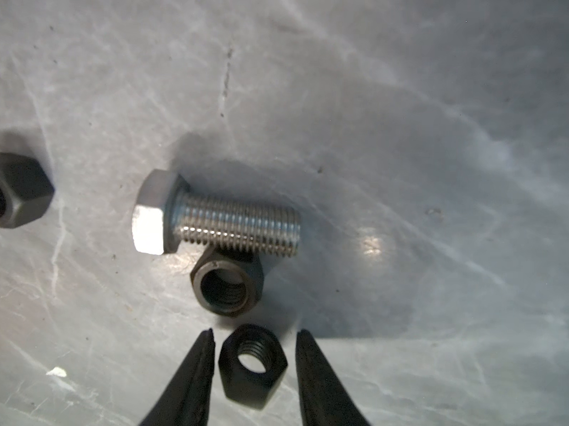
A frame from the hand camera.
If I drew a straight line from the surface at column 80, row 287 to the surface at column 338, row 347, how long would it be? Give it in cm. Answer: approximately 11.8 cm
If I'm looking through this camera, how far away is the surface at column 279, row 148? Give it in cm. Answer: approximately 7.9 cm
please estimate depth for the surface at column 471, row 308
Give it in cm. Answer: approximately 9.8 cm
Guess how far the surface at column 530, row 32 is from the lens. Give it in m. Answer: approximately 0.069 m
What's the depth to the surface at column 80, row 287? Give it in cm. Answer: approximately 10.0 cm
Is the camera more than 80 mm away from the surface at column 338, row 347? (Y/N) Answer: Y
